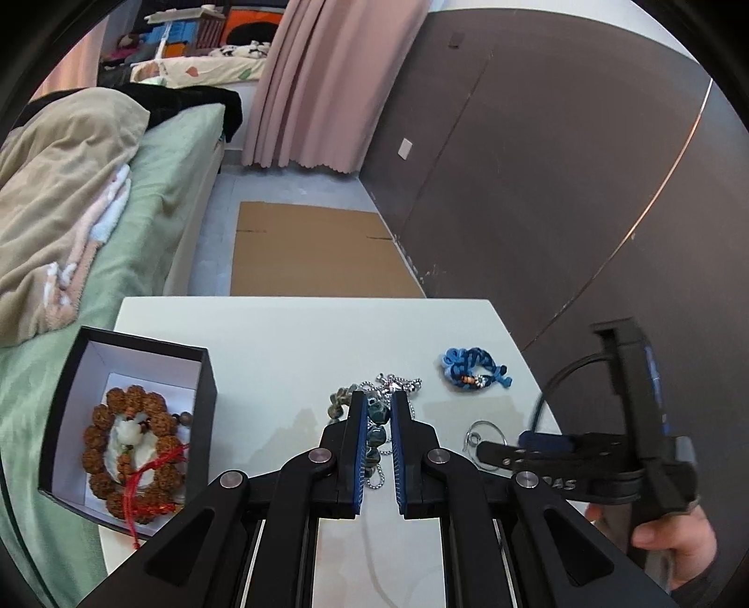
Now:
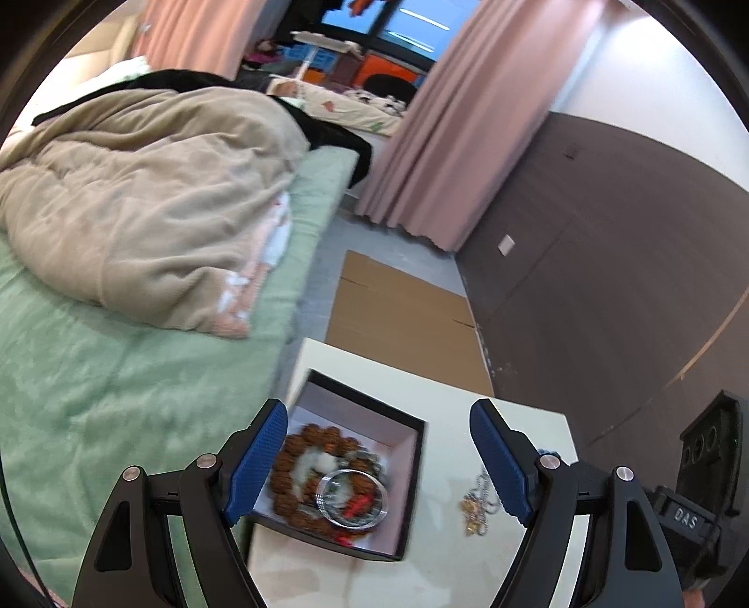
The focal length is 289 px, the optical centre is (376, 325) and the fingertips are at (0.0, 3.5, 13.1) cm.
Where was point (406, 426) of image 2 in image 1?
[193, 360]
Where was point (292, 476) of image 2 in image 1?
[105, 452]
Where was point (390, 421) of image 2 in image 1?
[175, 358]
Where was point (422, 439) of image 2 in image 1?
[203, 370]
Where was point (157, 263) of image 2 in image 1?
out of view
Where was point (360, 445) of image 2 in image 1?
[159, 398]
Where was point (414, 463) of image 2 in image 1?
[197, 404]
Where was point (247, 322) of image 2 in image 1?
[71, 306]
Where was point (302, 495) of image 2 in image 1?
[115, 472]
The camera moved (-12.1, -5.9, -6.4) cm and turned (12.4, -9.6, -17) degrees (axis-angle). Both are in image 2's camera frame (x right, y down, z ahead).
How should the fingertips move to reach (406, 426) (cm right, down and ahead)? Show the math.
Same point in image 1: (193, 360)
Lens distortion: too large to triangulate
Depth ≈ 23.1 cm
Right of the camera ≈ 2.5 cm
Down from the camera ≈ 8.5 cm
Offset = (right, down, depth) - fingertips = (2.5, 8.5, 23.1) - (0.0, 3.5, 13.1) = (2.5, 5.0, 10.0) cm
Between the fingers? no
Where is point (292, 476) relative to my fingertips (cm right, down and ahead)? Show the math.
Same point in image 1: (105, 452)
Lens distortion: too large to triangulate
Depth ≈ 19.4 cm
Right of the camera ≈ -6.5 cm
Down from the camera ≈ 11.6 cm
Offset = (right, down, depth) - fingertips = (-6.5, 11.6, 19.4) - (0.0, 3.5, 13.1) = (-6.5, 8.1, 6.3) cm
Between the fingers? no
